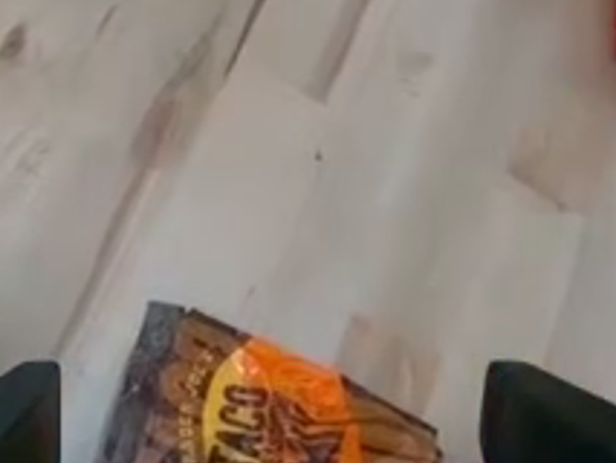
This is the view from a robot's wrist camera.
Query: I wonder if the spot at (59,134) is further away from the camera than the spot at (469,140).
A. Yes B. No
Result: B. No
Query: Please report the distance between the lens and the spot at (235,122).
A. 39.4 cm B. 85.6 cm
Result: A. 39.4 cm
Query: Along the optical axis, what's the offset from the spot at (4,151) to the spot at (351,10)?
A. 11.2 cm B. 7.6 cm
Result: B. 7.6 cm
Query: Determine whether the orange taco packet @ (273,426) is located at a distance greater than 87 cm from the camera.
A. No B. Yes
Result: A. No
Query: Please give distance of the orange taco packet @ (273,426) from the spot at (235,122).
A. 8.0 cm B. 12.8 cm C. 20.5 cm D. 33.0 cm
Result: B. 12.8 cm
Query: Tell me the distance from the viewpoint to the spot at (493,354).
A. 40.6 cm B. 62.2 cm
Result: A. 40.6 cm
Query: The spot at (565,195) is how far from the camera?
A. 22.3 cm B. 87.7 cm C. 44.2 cm D. 11.2 cm
Result: C. 44.2 cm
